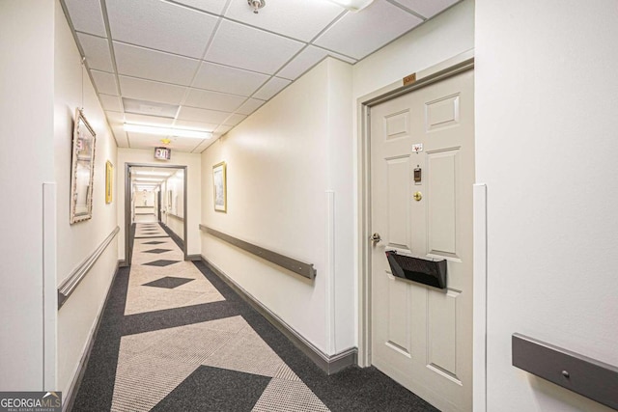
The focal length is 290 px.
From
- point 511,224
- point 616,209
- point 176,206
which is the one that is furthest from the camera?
point 176,206

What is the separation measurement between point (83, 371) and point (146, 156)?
16.8ft

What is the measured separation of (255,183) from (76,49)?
7.10ft

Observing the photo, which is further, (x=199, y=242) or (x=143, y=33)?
(x=199, y=242)

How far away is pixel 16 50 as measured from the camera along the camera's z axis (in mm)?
1551

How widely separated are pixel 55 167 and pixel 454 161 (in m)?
2.41

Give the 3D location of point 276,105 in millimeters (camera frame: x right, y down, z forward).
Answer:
(-368, -1144, 3340)

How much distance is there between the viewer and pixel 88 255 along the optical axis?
278 centimetres

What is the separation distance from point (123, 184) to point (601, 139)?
730 centimetres

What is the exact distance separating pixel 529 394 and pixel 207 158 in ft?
20.8

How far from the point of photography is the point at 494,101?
1.39 meters

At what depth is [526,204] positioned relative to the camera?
50.4 inches

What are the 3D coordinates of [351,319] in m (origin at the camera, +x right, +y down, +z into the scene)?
(0.38, 1.00, 2.58)

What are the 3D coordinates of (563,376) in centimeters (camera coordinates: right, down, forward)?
(98, 66, 113)

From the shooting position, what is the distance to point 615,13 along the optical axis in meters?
1.06

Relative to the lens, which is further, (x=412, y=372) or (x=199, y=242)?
(x=199, y=242)

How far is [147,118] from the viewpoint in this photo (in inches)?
165

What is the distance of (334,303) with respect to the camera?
248 cm

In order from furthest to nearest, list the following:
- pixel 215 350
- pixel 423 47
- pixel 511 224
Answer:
pixel 215 350, pixel 423 47, pixel 511 224

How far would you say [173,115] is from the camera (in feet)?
13.4

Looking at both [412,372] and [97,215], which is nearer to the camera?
[412,372]

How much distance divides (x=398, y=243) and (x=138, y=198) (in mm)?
26176

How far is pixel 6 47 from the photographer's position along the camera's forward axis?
153 centimetres
